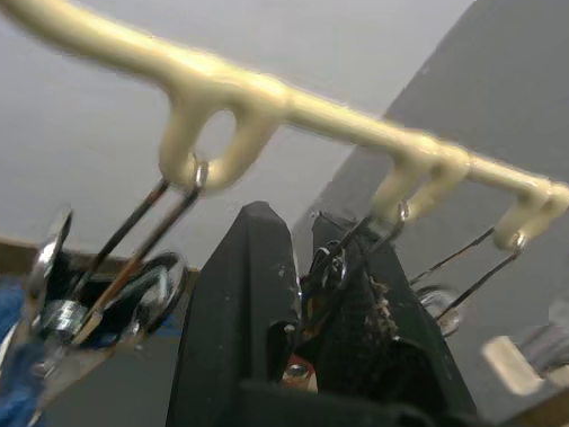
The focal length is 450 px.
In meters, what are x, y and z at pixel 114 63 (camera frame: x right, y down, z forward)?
(-0.026, -0.023, 0.066)

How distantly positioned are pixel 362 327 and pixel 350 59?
0.73 meters

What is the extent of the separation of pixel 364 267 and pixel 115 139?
0.68 meters

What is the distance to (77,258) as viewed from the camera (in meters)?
0.14

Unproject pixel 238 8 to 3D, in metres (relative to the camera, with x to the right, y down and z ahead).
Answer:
(-0.063, -0.282, 0.597)

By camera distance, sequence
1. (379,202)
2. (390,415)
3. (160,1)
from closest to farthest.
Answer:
(390,415), (379,202), (160,1)

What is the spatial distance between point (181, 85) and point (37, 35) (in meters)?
0.02

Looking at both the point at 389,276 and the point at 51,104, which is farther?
the point at 51,104

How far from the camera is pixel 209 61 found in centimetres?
7.5

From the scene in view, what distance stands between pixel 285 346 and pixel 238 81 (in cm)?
4.4

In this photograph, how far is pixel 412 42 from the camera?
0.77 m

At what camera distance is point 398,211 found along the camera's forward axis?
4.03 inches

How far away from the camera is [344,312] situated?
0.08 metres

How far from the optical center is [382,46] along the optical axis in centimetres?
75.2

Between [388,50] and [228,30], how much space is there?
0.30 metres

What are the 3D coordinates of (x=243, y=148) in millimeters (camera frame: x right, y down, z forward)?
(-8, -12, 84)

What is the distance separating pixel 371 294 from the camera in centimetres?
7.2

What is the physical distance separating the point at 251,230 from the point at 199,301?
1.8 centimetres

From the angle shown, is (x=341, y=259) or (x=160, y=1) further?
(x=160, y=1)

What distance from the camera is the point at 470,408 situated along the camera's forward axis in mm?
62

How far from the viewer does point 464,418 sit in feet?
0.17

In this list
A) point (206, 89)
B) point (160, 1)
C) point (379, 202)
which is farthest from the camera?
point (160, 1)

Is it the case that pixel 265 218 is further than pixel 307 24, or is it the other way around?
pixel 307 24
